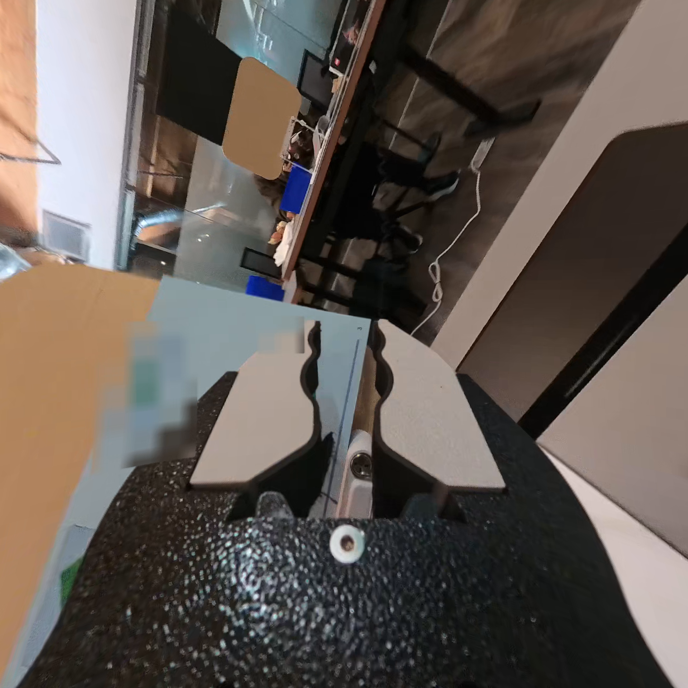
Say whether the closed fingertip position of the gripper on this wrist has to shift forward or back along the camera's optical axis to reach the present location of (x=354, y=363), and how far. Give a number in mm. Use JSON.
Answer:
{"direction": "forward", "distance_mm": 20}

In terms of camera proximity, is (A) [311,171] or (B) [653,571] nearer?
(B) [653,571]

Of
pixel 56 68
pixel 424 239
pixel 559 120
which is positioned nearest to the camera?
pixel 559 120

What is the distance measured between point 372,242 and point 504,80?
1.524m

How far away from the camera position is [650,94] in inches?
8.85

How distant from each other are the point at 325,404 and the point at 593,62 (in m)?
1.776

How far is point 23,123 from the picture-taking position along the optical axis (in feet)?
8.140

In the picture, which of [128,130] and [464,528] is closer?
[464,528]

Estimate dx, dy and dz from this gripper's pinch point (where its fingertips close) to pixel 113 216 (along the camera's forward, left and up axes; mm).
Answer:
(2833, 2378, 1308)

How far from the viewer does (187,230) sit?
3187 mm

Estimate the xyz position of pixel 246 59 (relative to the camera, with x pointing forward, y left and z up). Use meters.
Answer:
(1.010, 0.340, 0.996)

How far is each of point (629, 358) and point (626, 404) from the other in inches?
1.18

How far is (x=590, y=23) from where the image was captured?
3.878 ft

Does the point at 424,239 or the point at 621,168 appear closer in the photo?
the point at 621,168

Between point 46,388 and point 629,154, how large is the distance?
421 mm

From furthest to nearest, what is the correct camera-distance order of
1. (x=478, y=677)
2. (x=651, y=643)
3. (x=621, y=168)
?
(x=621, y=168), (x=651, y=643), (x=478, y=677)

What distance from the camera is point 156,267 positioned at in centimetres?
335.1

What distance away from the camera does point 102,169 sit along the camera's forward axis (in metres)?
2.781

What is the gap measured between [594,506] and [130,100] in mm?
3922

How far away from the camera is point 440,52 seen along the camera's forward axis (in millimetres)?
2617

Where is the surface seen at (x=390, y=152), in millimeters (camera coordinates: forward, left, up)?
(1595, -258, 1059)

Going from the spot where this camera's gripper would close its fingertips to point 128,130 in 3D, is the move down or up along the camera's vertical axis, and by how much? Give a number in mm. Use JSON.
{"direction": "up", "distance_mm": 1982}

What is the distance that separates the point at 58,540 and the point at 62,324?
0.106 meters

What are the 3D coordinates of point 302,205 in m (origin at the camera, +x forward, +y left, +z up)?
(1.492, 0.212, 0.717)

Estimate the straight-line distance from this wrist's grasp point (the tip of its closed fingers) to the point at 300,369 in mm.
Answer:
54

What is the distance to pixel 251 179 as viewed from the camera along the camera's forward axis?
3050mm

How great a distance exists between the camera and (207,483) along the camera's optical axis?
63 millimetres
